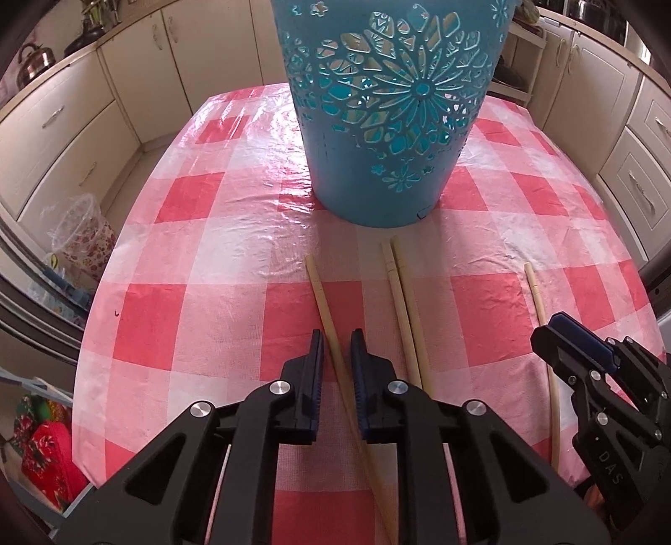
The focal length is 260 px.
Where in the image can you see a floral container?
(83,238)

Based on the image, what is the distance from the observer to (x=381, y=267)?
5.99 inches

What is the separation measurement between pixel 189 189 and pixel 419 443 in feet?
0.771

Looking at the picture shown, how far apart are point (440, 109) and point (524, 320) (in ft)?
0.432

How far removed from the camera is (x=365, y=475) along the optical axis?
0.093 meters

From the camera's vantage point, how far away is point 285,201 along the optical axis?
0.181m

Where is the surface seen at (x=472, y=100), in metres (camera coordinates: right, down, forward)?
(0.064, -0.079, 0.087)

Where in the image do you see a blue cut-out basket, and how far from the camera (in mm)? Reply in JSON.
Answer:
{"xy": [389, 114], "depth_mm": 92}

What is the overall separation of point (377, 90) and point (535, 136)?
0.344 metres

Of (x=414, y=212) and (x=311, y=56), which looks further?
(x=414, y=212)

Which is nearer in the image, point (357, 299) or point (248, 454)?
point (248, 454)

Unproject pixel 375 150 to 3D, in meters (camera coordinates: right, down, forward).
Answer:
(0.020, -0.058, 0.112)

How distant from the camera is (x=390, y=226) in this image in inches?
6.50

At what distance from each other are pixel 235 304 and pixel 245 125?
21.4cm

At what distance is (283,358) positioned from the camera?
125 mm

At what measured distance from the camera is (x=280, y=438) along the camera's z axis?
0.066 meters

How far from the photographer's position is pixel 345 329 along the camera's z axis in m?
0.133

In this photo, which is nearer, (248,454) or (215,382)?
(248,454)

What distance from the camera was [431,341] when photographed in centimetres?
12.7
